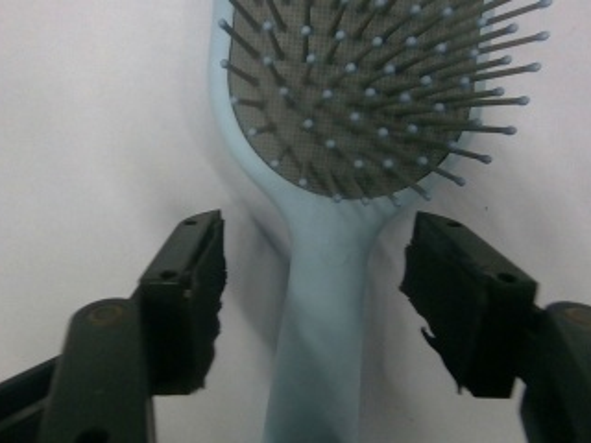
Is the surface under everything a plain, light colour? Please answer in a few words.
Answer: Yes, plain and whitish.
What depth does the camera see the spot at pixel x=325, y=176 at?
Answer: Roughly 8.8 centimetres.
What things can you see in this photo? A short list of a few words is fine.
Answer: A hairbrush, black gripper fingers, a white surface
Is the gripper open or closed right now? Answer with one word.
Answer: Open
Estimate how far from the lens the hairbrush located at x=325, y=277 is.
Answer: Roughly 9.1 centimetres.
